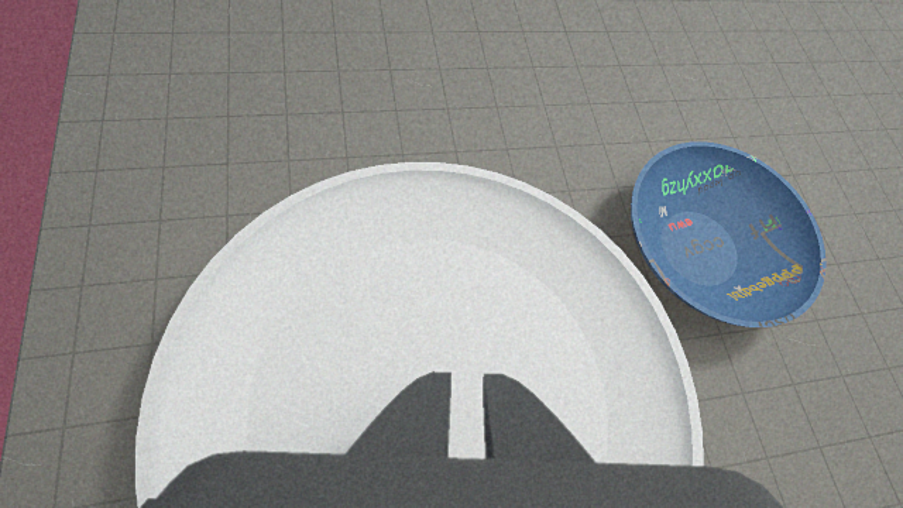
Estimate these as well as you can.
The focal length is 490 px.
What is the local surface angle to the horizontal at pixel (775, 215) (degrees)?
45
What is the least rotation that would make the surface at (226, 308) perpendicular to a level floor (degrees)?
59
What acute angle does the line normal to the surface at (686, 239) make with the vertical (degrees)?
0
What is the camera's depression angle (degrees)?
65
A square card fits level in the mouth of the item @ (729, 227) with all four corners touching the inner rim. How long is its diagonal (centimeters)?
8.7
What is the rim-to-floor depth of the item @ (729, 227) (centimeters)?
2.2
